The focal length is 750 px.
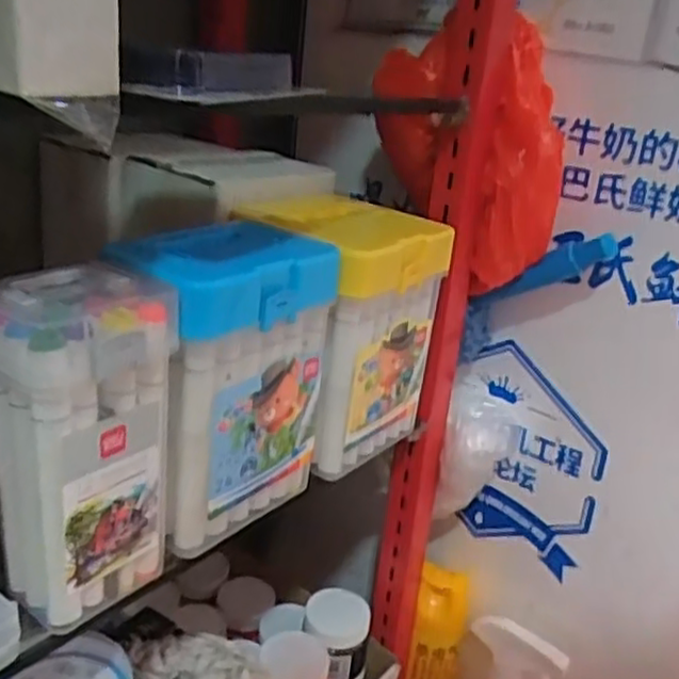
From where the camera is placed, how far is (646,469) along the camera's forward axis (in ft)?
1.92

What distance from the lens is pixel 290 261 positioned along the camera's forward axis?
0.40m

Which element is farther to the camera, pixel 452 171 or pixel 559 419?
pixel 559 419

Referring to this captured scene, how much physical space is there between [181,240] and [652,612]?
0.48 m

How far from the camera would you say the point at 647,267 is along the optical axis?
54.6cm

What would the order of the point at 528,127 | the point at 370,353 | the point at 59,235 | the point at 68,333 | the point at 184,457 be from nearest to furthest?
the point at 68,333 → the point at 184,457 → the point at 370,353 → the point at 528,127 → the point at 59,235

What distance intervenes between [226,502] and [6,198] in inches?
13.22

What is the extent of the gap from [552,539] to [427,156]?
0.35 m

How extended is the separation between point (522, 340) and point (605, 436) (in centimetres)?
9.9

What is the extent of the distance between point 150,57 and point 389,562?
1.755ft

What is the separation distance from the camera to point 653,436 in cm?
57.7

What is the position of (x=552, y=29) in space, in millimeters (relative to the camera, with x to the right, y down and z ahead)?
(157, -229, 540)

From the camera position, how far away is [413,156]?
1.807ft

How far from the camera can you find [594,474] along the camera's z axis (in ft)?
1.99

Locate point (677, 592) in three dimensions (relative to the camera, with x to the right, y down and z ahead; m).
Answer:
(0.265, 0.198, 0.594)

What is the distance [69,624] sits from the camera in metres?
0.36

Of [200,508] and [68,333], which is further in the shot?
[200,508]

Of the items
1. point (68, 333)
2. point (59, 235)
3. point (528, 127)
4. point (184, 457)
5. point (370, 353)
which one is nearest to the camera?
point (68, 333)

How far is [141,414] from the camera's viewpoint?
1.156 feet

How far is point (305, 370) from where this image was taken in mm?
441

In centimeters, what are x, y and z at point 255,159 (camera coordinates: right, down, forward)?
(-6.6, -14.2, 58.4)

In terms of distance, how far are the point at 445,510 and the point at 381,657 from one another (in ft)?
0.49

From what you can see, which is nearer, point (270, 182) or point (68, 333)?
point (68, 333)
